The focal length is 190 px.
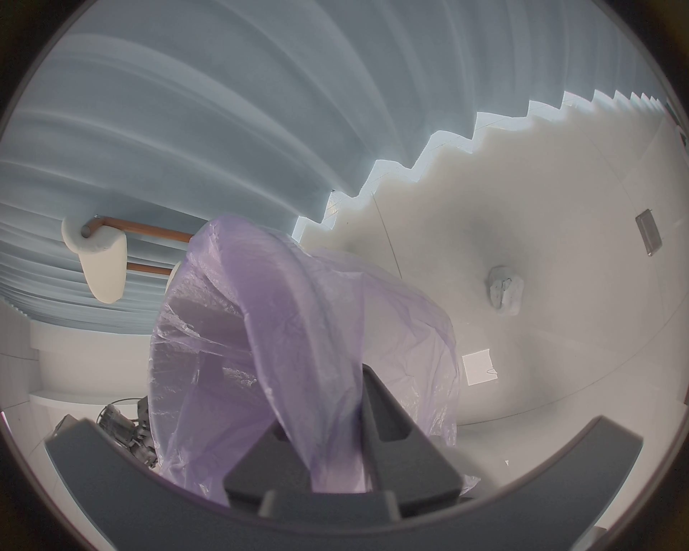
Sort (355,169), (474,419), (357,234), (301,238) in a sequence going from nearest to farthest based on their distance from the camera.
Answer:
(474,419) < (355,169) < (357,234) < (301,238)

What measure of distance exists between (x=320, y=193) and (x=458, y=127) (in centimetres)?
48.6

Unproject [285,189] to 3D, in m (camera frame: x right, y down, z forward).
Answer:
(-0.177, -0.258, 0.508)

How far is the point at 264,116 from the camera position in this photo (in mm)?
279

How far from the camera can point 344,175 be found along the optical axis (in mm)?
505

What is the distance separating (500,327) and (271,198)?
686mm

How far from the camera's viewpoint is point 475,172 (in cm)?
40.6

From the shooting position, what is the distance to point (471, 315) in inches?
15.35

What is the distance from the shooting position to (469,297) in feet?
1.304

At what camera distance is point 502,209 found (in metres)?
0.364

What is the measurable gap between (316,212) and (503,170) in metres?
0.597

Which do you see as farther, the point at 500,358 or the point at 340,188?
the point at 340,188

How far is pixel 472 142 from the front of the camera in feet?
1.347

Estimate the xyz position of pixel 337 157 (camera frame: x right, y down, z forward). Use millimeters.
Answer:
(-19, -320, 452)

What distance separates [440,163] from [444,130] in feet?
0.380

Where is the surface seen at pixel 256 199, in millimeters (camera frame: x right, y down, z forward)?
(-312, -271, 591)

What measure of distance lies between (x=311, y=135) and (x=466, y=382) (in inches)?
27.42

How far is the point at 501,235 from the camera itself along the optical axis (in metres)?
0.366

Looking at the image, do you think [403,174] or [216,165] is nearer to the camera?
[216,165]

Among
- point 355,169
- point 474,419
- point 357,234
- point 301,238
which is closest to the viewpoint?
point 474,419

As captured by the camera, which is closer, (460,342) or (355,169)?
(460,342)

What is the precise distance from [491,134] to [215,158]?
75.5cm

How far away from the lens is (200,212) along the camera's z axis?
1.524 feet
